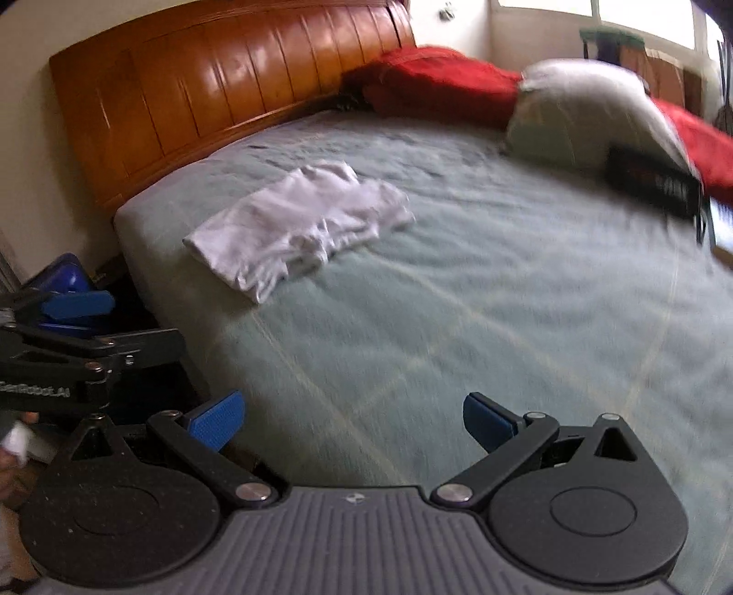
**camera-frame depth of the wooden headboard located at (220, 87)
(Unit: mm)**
838 mm

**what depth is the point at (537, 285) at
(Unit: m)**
0.310 m

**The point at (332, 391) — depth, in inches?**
10.2 in

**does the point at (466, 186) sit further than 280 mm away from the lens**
Yes

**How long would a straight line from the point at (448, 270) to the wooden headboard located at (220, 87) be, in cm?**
98.6 cm

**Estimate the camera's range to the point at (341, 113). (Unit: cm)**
104.7 cm

